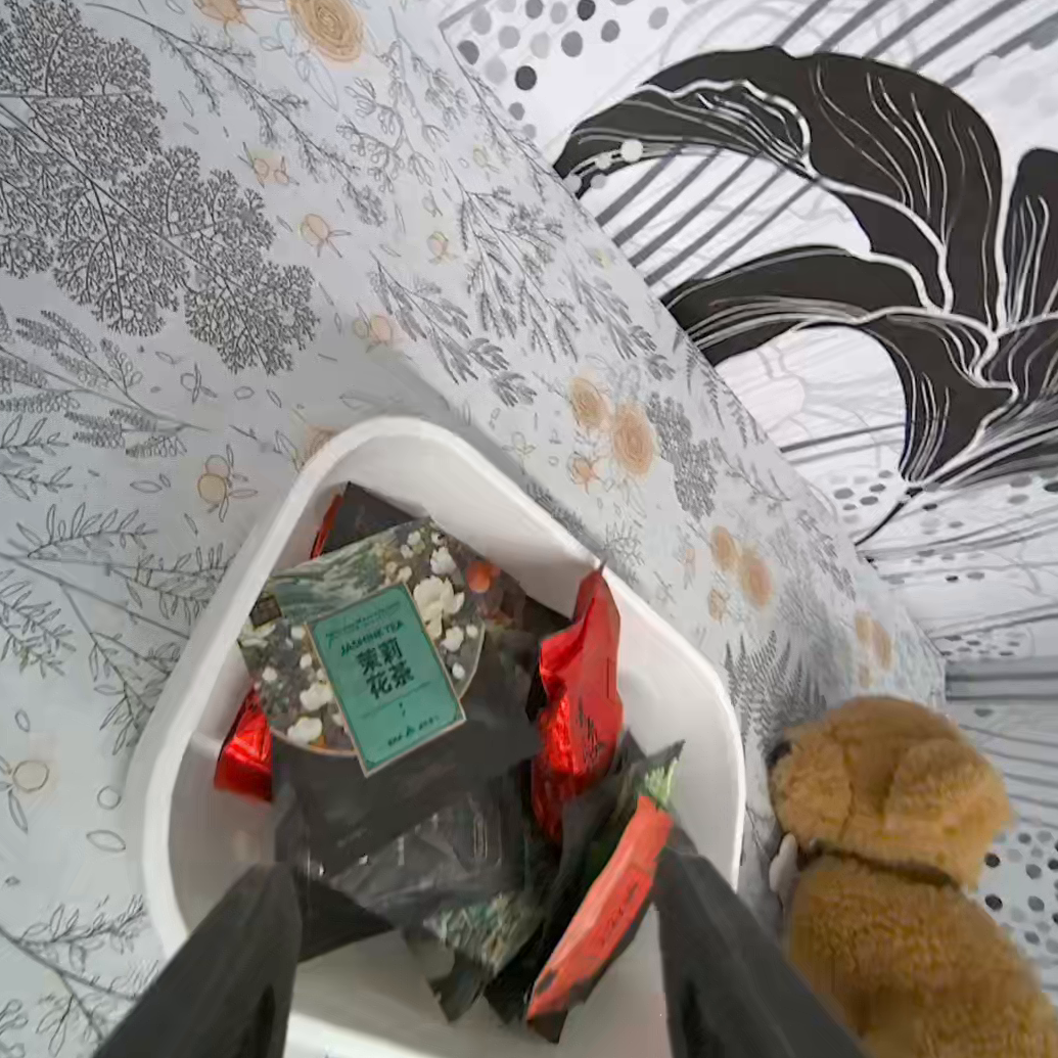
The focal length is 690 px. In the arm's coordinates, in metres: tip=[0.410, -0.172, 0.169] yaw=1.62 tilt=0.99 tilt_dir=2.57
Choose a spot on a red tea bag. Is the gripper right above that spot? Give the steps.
Red tea bag: pixel (579, 726)
Going straight down, the gripper lands at: (116, 794)
Error right in the picture ≈ 0.128 m
Error up in the picture ≈ 0.018 m
Picture right, in the arm's axes = (cos(yaw), sin(yaw)) = (cos(1.62), sin(1.62)) = (-0.049, 0.999)
Picture up, in the arm's axes = (-sin(yaw), cos(yaw)) = (-0.999, -0.049)
Move = error right · picture right + error up · picture up = 0.128 · (-0.049, 0.999) + 0.018 · (-0.999, -0.049) = (-0.024, 0.127) m
Goal = tip + move = (0.410, -0.172) + (-0.024, 0.127) = (0.386, -0.045) m
Distance to move = √((-0.024)² + 0.127²) = 0.129 m
Lined up (within 0.02 m)? 0.129 ≥ 0.02, so no
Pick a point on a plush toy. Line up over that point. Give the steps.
Plush toy: pixel (892, 811)
Going straight down, the gripper lands at: (116, 794)
Error right in the picture ≈ 0.382 m
Error up in the picture ≈ -0.027 m
Picture right, in the arm's axes = (cos(yaw), sin(yaw)) = (cos(1.62), sin(1.62)) = (-0.049, 0.999)
Picture up, in the arm's axes = (-sin(yaw), cos(yaw)) = (-0.999, -0.049)
Move = error right · picture right + error up · picture up = 0.382 · (-0.049, 0.999) + (-0.027) · (-0.999, -0.049) = (0.008, 0.383) m
Goal = tip + move = (0.410, -0.172) + (0.008, 0.383) = (0.418, 0.211) m
Distance to move = √(0.008² + 0.383²) = 0.383 m
Lined up already (within 0.02 m)? 0.383 ≥ 0.02, so no
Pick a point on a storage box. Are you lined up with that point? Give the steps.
Storage box: pixel (510, 525)
Going straight down, the gripper lands at: (116, 794)
Error right in the picture ≈ 0.112 m
Error up in the picture ≈ 0.086 m
Picture right, in the arm's axes = (cos(yaw), sin(yaw)) = (cos(1.62), sin(1.62)) = (-0.049, 0.999)
Picture up, in the arm's axes = (-sin(yaw), cos(yaw)) = (-0.999, -0.049)
Move = error right · picture right + error up · picture up = 0.112 · (-0.049, 0.999) + 0.086 · (-0.999, -0.049) = (-0.091, 0.108) m
Goal = tip + move = (0.410, -0.172) + (-0.091, 0.108) = (0.319, -0.064) m
Distance to move = √((-0.091)² + 0.108²) = 0.141 m
Lined up (within 0.02 m)? 0.141 ≥ 0.02, so no
